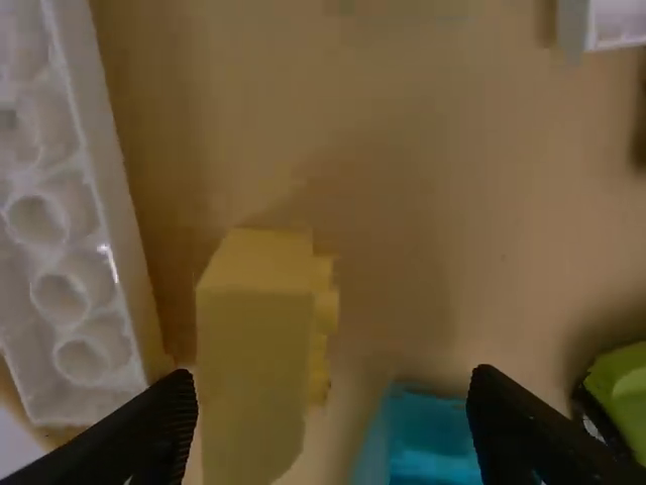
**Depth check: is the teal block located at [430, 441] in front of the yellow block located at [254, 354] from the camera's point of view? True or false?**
False.

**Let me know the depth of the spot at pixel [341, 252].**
Roughly 9.8 cm from the viewpoint.

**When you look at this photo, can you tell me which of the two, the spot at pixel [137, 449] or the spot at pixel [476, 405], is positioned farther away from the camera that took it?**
It would be the spot at pixel [476, 405].

